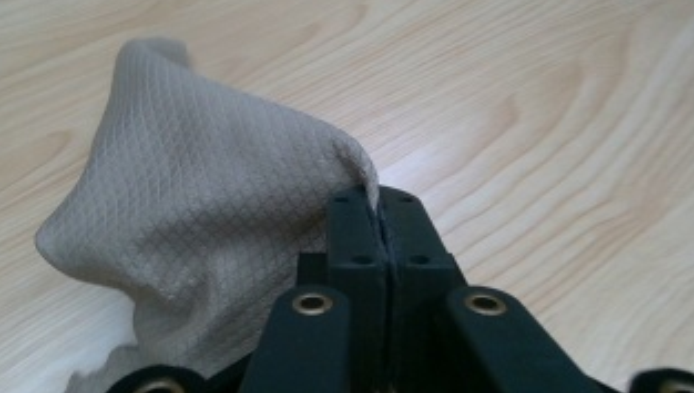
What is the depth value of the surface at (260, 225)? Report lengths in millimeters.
Its depth is about 125 mm.

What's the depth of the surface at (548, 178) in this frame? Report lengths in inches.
Approximately 8.4 in.

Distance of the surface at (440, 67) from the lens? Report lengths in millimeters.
It's about 249 mm away.

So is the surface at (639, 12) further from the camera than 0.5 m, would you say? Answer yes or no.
No.

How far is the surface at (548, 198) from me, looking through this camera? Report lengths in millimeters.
I'd estimate 208 mm.

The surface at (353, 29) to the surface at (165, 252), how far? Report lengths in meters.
approx 0.180 m

